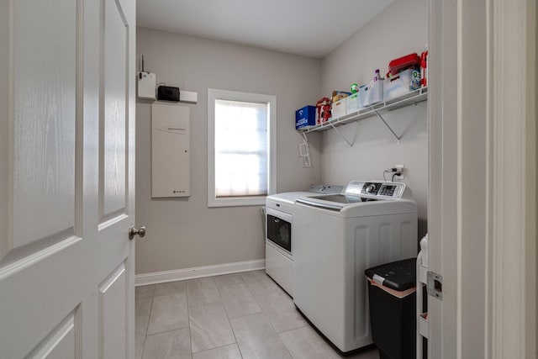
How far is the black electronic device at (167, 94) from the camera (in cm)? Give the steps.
Endpoints: (156, 93), (180, 93)
Real size: about 24.9 cm
Size in the image = 180 - 156 = 24 px
Focal length: about 240 px
Depth = focal length * real size / size in the image = 240 * 24.9 / 24 = 249.0 cm
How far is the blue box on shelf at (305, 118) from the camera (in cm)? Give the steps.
Endpoints: (305, 105), (305, 127)
Real size: about 25.8 cm
Size in the image = 127 - 105 = 22 px
Depth = focal length * real size / size in the image = 240 * 25.8 / 22 = 281.5 cm
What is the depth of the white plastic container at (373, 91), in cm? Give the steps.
Endpoints: (373, 80), (373, 104)
Real size: about 19.2 cm
Size in the image = 104 - 80 = 24 px
Depth = focal length * real size / size in the image = 240 * 19.2 / 24 = 192.0 cm
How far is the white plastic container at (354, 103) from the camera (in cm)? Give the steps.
Endpoints: (360, 92), (346, 114)
Real size: about 24.3 cm
Size in the image = sqrt((360 - 346)^2 + (114 - 92)^2) = 26 px
Depth = focal length * real size / size in the image = 240 * 24.3 / 26 = 224.3 cm
